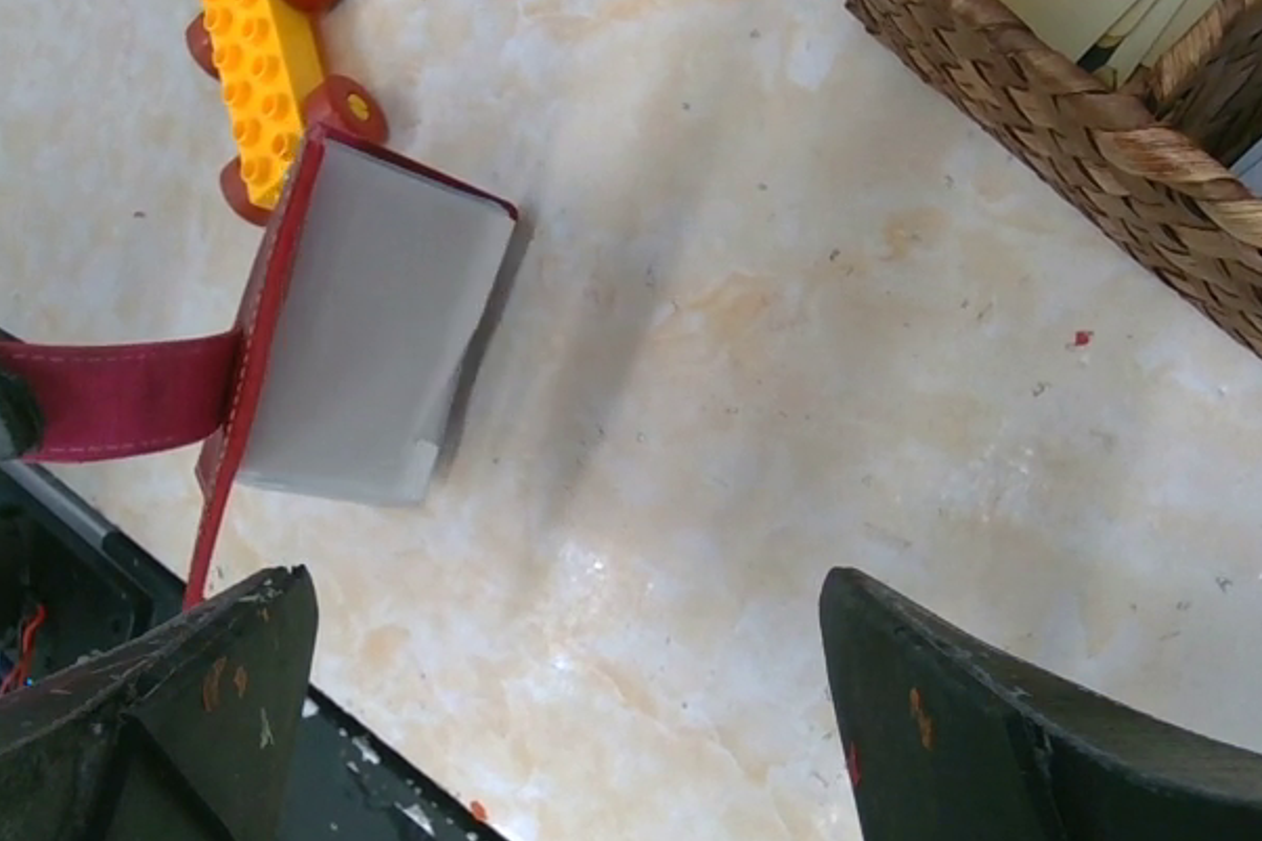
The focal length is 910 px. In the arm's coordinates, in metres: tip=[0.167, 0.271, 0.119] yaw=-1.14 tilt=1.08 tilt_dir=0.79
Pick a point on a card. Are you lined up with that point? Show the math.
Card: at (1076, 3)
Where the gripper would land, going straight down: (788, 574)
Gap right in the picture ≈ 0.075 m
Gap up in the picture ≈ 0.126 m
Picture right, in the arm's axes = (cos(yaw), sin(yaw)) = (cos(-1.14), sin(-1.14)) = (0.418, -0.909)
Picture up, in the arm's axes = (-sin(yaw), cos(yaw)) = (0.909, 0.418)
Move = gap right * picture right + gap up * picture up = 0.075 * (0.418, -0.909) + 0.126 * (0.909, 0.418) = (0.146, -0.016) m
Goal = tip + move = (0.167, 0.271) + (0.146, -0.016) = (0.313, 0.255) m
Length of the move = sqrt(0.146^2 + (-0.016)^2) = 0.147 m
Lined up (within 0.02 m)? 0.147 >= 0.02, so no
